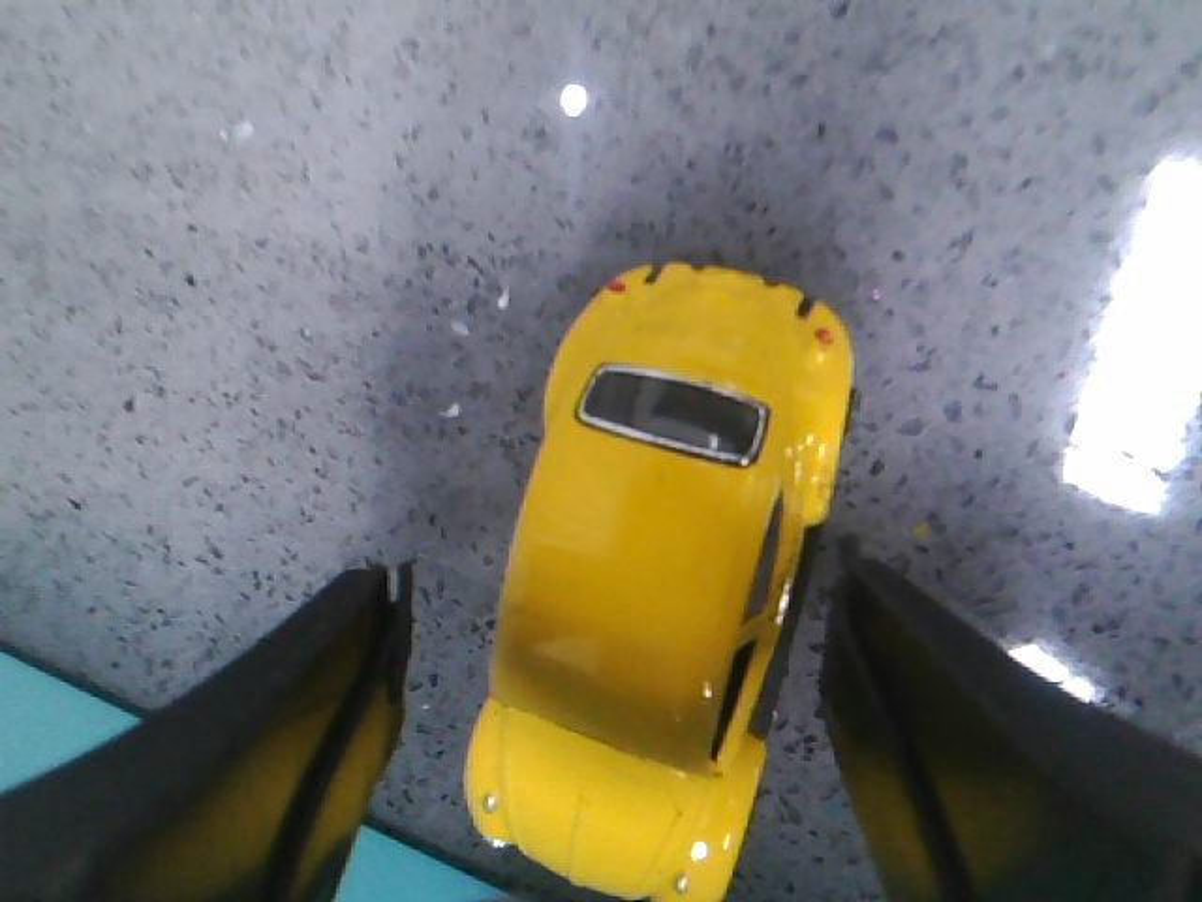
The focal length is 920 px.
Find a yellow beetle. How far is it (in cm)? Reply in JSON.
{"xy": [699, 386], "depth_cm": 12.6}
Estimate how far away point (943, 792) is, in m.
0.086
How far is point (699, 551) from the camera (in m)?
0.120
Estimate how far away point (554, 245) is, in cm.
16.4
